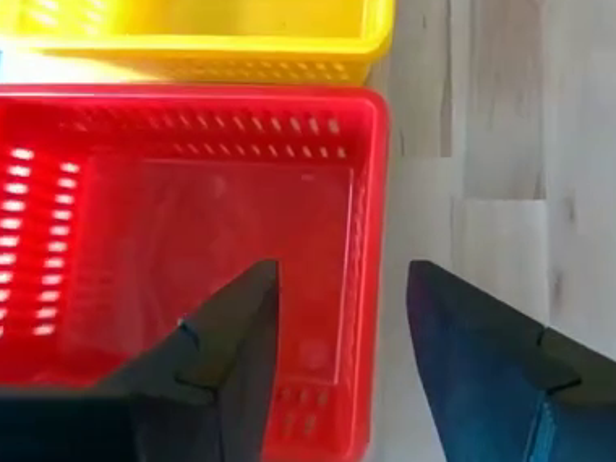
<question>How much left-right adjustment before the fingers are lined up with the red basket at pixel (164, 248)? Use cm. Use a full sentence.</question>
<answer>The lateral move that lines the hand up with the red basket at pixel (164, 248) is 8.0 cm left.</answer>
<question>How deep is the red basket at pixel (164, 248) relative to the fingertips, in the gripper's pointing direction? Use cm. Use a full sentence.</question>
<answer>The along-axis distance from the fingertips to the red basket at pixel (164, 248) works out to 13.5 cm.</answer>
